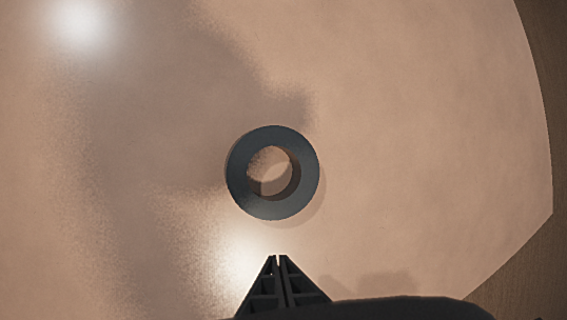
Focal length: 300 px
A string stretched from the spot at (335, 138) to the spot at (213, 312) would measure 15 cm.
The estimated depth of the spot at (397, 0) from the camera is 21 cm.
From the lens, the spot at (220, 196) is about 18 cm away.
Between the spot at (540, 224) and the spot at (213, 312), the object deeper in the scene is the spot at (540, 224).
From the lens, the spot at (335, 138) is about 20 cm away.
